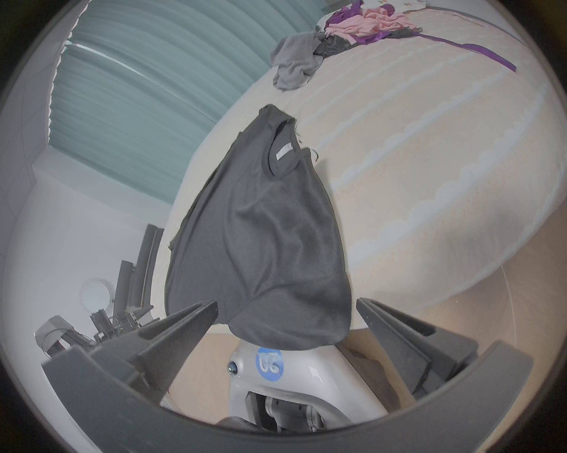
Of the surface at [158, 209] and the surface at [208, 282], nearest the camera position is the surface at [208, 282].
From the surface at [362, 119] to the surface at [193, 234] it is 0.444 m.
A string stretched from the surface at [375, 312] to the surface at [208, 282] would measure 0.265 m.
